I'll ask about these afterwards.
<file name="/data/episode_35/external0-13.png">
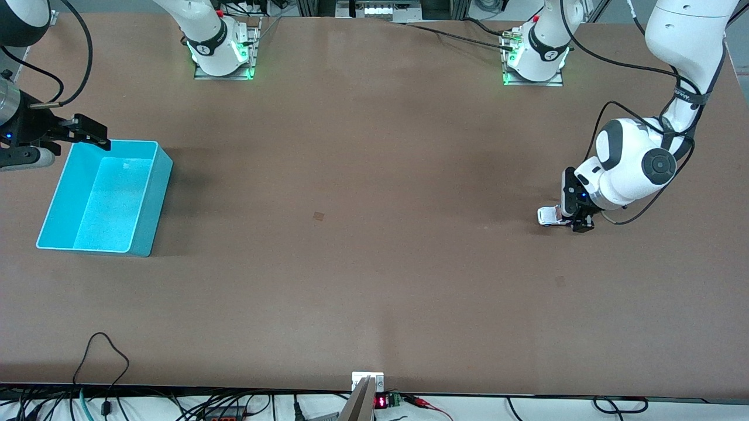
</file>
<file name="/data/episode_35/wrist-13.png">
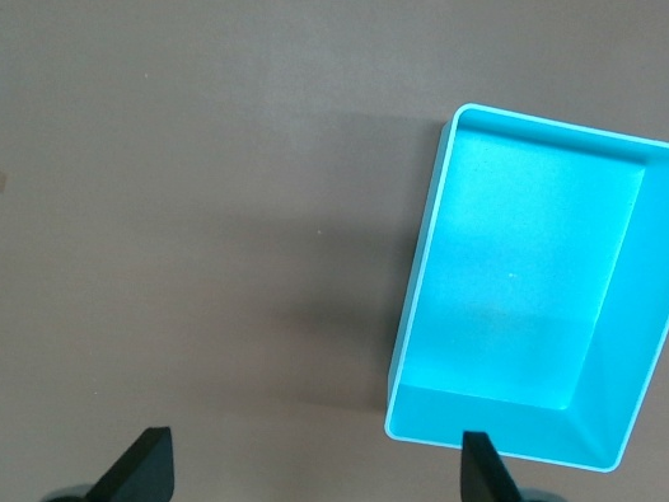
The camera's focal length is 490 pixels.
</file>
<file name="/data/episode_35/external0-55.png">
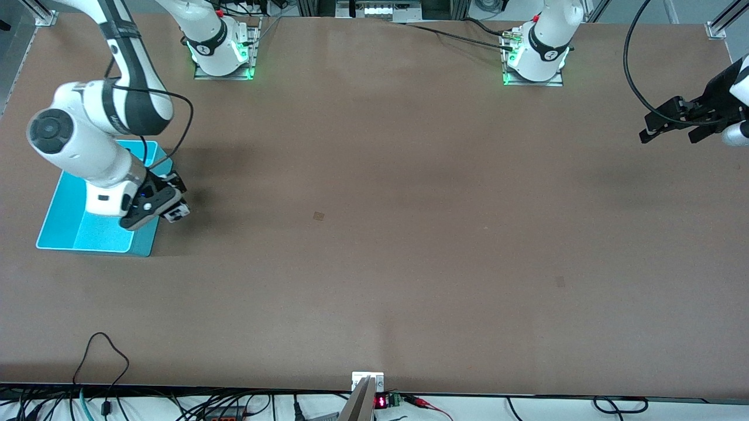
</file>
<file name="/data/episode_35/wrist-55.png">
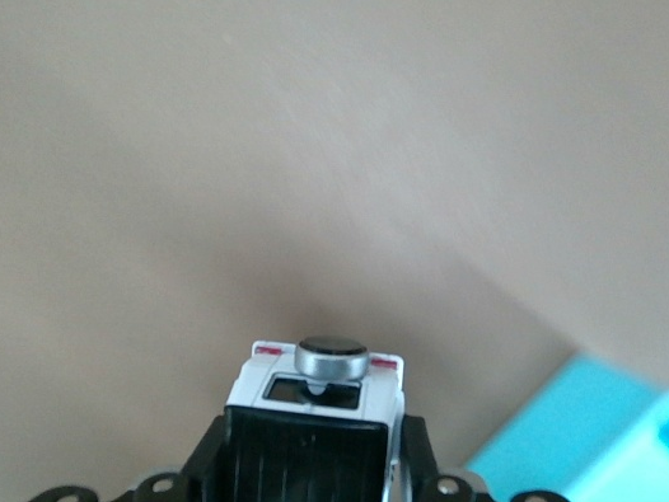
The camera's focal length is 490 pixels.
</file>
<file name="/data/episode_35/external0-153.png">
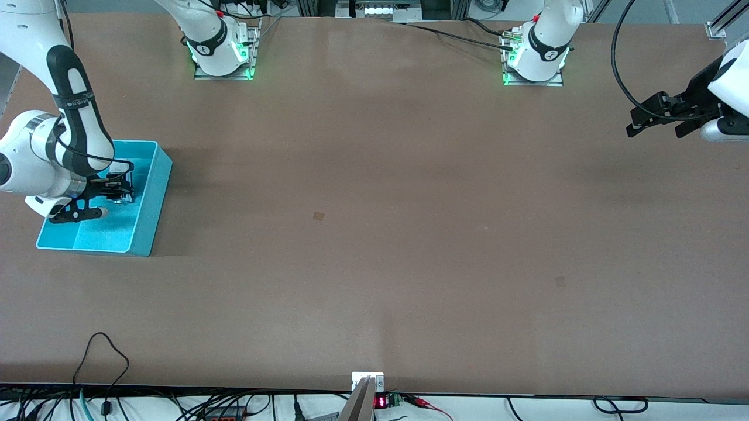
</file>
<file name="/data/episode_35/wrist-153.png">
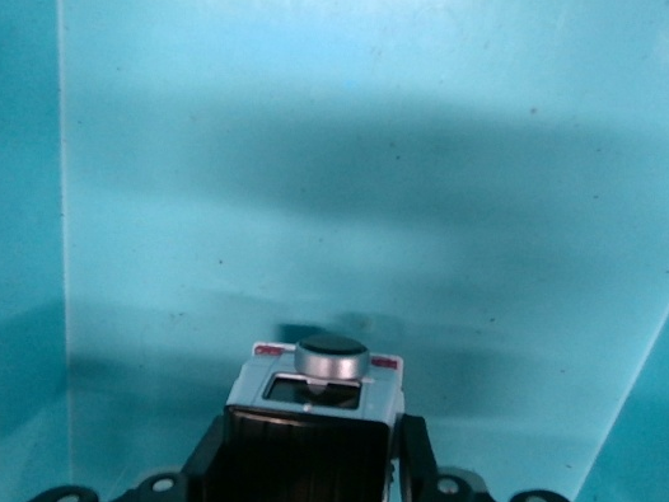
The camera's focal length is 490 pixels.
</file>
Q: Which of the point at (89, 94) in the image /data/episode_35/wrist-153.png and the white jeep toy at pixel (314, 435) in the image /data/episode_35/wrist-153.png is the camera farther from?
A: the point at (89, 94) in the image /data/episode_35/wrist-153.png
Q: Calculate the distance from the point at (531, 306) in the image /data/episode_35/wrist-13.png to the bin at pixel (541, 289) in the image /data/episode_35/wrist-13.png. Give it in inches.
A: 0.9 inches
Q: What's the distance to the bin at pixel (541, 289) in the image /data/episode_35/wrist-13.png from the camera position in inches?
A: 21.1 inches
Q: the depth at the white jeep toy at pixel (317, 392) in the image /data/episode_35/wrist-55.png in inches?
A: 5.5 inches
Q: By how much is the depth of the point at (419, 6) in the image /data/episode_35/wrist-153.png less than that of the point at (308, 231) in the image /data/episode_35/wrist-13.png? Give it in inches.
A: 15.5 inches
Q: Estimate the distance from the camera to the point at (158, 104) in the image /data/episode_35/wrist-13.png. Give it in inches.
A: 20.2 inches
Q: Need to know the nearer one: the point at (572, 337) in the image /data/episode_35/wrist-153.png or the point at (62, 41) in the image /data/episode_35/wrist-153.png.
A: the point at (62, 41) in the image /data/episode_35/wrist-153.png
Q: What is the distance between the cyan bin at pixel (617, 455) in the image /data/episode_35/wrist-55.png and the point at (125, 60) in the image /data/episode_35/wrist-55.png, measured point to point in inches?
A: 13.8 inches
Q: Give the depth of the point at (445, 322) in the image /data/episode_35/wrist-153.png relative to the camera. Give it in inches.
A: 7.0 inches
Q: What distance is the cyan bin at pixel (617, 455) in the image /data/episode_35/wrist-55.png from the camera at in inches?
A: 8.7 inches
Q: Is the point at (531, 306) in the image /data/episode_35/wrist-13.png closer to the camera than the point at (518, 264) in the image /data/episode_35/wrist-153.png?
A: no
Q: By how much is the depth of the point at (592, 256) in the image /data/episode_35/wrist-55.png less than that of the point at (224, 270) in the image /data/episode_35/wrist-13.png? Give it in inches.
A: 9.3 inches
